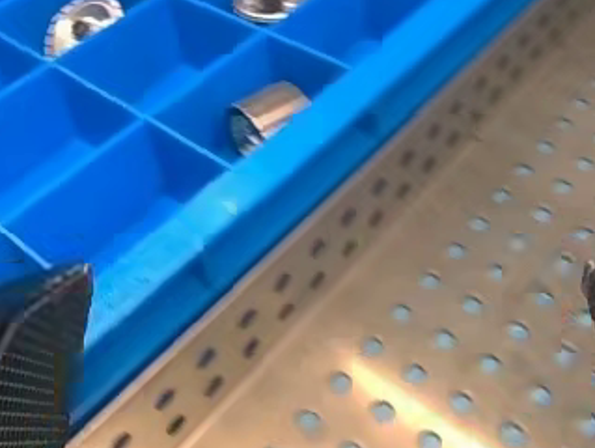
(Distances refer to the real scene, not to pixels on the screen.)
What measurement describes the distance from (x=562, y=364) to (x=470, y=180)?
77 mm

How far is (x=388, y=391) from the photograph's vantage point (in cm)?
21.9

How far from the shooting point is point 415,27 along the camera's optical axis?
0.240 meters

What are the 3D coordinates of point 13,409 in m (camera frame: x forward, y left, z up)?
(0.072, 0.028, -0.018)

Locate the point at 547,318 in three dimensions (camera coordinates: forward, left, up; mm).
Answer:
(233, -77, -29)

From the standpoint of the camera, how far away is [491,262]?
24.8 cm

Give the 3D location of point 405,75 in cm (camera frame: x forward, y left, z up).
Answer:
(22.8, -3.3, 4.6)

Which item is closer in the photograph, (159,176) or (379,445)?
(379,445)

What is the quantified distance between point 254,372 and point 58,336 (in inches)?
5.54

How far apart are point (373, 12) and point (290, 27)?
1.85 inches

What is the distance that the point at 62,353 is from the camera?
0.087 m

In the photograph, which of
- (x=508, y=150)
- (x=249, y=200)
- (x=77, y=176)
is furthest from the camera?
(x=508, y=150)

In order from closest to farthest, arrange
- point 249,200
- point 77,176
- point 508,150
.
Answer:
point 249,200, point 77,176, point 508,150

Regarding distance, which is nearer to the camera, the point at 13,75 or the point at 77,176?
the point at 77,176

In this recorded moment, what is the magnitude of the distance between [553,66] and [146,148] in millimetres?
175

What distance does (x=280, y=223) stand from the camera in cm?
20.7

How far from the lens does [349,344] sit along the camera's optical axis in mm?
230

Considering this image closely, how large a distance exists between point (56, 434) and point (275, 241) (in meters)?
0.128

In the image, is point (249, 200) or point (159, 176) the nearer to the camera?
point (249, 200)

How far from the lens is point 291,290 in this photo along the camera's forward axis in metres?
0.220

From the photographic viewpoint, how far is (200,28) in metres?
0.294

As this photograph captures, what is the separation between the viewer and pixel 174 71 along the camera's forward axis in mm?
312

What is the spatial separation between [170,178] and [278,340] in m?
0.070
